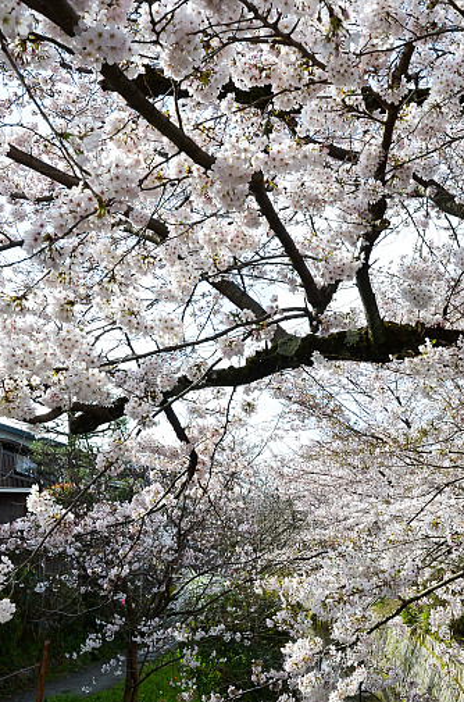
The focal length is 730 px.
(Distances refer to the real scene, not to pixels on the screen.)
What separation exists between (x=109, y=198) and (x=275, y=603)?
10.1 metres

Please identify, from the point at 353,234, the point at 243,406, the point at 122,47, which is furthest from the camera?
the point at 243,406

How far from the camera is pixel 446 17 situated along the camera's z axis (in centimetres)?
374

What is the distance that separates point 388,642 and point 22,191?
1459 cm

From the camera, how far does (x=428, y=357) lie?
13.2 feet

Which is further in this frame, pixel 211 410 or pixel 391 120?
pixel 211 410

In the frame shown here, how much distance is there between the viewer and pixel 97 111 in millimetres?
5615

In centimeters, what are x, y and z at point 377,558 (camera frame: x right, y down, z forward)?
(156, 223, 769)

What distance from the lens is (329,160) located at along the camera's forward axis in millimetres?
4382

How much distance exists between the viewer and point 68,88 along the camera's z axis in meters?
5.83

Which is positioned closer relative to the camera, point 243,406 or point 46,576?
point 243,406

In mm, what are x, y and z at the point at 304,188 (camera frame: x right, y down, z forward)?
(394, -868, 3946)

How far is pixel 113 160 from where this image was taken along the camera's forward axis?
299cm

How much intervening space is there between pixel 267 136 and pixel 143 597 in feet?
19.7

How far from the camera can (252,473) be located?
10629mm

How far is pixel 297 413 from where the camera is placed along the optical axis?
1068 cm

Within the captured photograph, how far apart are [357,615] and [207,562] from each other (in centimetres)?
582

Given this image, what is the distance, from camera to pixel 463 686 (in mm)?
9362

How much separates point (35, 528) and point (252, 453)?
3629 millimetres

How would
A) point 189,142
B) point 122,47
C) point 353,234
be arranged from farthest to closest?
1. point 353,234
2. point 189,142
3. point 122,47

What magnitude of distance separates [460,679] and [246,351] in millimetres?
7631

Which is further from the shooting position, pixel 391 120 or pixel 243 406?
pixel 243 406

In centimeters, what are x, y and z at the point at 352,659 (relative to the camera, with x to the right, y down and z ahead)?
(103, 264, 608)
